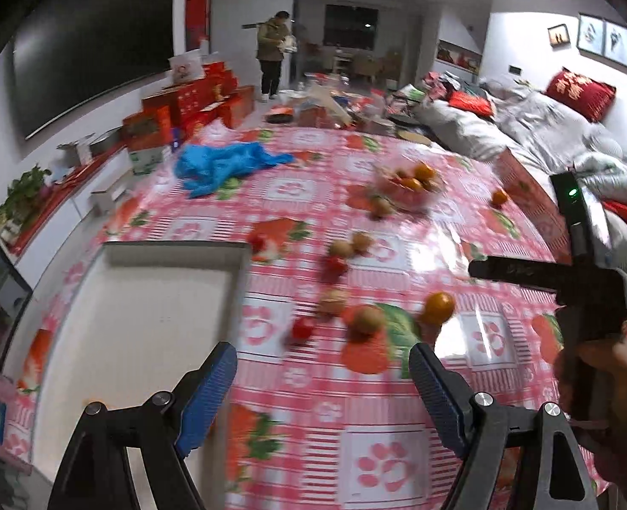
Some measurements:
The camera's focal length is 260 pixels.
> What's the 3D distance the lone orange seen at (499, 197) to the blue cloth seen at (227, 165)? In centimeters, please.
The Euclidean distance from the lone orange seen at (499, 197) to the blue cloth seen at (227, 165) measures 52.6 cm.
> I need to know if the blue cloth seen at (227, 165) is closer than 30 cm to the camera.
no
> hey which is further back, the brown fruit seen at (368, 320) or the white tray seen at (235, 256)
Of the brown fruit seen at (368, 320) and the white tray seen at (235, 256), the camera is farther from the white tray.
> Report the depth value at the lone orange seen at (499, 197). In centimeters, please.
The z-distance from the camera to the lone orange seen at (499, 197) is 42.8 cm.
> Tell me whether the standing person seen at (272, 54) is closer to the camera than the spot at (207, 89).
no
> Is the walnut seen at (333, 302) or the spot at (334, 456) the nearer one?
Of the walnut seen at (333, 302) and the spot at (334, 456), the shallower in depth is the spot at (334, 456).
